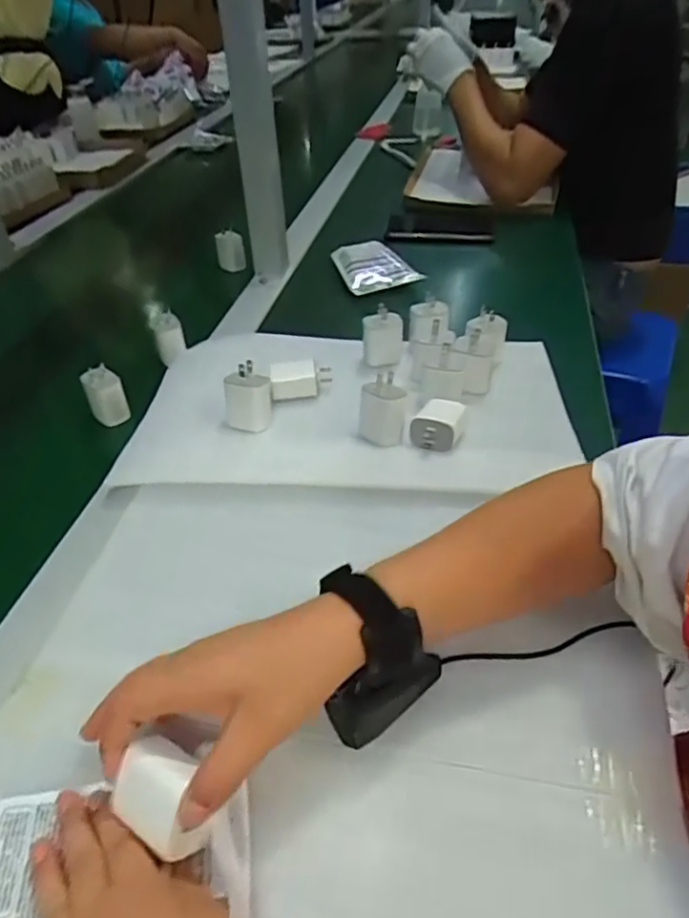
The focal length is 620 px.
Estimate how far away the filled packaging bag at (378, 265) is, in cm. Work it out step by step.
Edge pixels: (330, 256), (425, 277)
Physical size ≈ 13.6 cm
Apparent size = sqrt((425 - 330)^2 + (277 - 256)^2) = 97 px
Depth = focal length * physical size / apparent size = 620 * 13.6 / 97 = 86.9 cm
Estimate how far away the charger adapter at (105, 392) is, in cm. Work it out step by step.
Edge pixels: (95, 367), (117, 426)
Physical size ≈ 6.5 cm
Apparent size = sqrt((117 - 95)^2 + (426 - 367)^2) = 63 px
Depth = focal length * physical size / apparent size = 620 * 6.5 / 63 = 64.0 cm
